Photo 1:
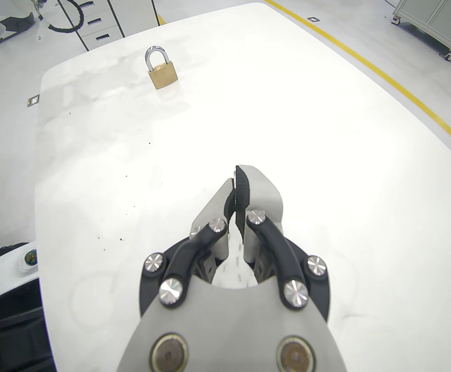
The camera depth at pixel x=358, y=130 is twenty-four centimetres.
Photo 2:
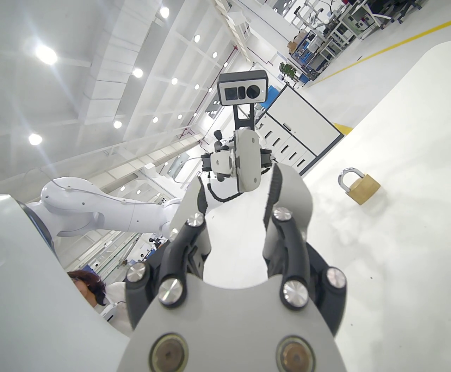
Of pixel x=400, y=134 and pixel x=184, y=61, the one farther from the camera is pixel x=184, y=61.
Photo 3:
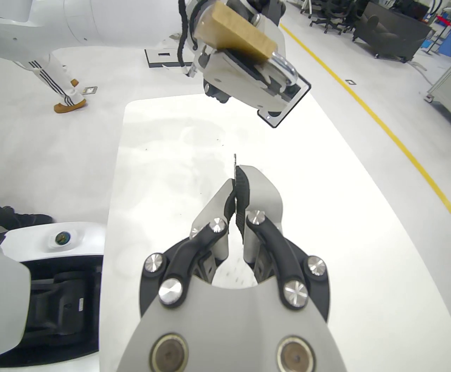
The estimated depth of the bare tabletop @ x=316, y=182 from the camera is thirty-eight centimetres.
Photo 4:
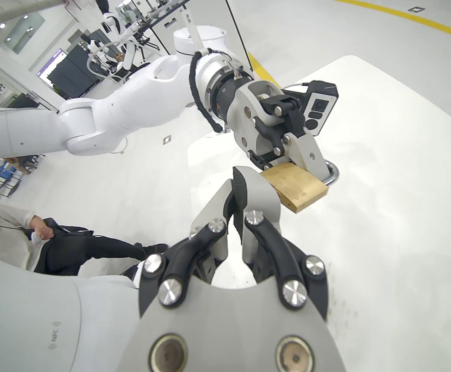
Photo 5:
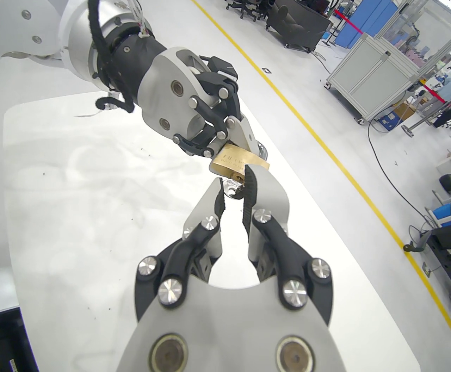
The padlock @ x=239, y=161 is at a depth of sixteen centimetres.
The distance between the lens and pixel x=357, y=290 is thirty-six centimetres.
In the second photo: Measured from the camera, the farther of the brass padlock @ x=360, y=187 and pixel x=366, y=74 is pixel x=366, y=74.
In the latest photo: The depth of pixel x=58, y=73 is one hundred twenty-seven centimetres.
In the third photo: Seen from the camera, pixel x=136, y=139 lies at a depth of forty-three centimetres.
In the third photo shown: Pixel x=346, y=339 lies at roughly twenty-three centimetres from the camera.
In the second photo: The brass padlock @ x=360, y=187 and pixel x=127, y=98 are four hundred seventy centimetres apart.
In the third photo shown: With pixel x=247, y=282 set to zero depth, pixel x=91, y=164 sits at ninety-eight centimetres.
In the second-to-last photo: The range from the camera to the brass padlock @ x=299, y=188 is twelve centimetres.
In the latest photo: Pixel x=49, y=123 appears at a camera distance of thirty-three centimetres.
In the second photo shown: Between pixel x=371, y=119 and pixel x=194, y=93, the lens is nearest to pixel x=371, y=119.
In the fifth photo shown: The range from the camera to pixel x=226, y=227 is thirty-four centimetres.
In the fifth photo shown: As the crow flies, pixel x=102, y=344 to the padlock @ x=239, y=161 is thirty-two centimetres.
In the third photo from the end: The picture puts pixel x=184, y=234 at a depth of thirty-one centimetres.
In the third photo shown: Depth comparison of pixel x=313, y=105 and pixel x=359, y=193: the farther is pixel x=313, y=105.
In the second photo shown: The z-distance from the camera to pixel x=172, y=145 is six hundred nineteen centimetres.
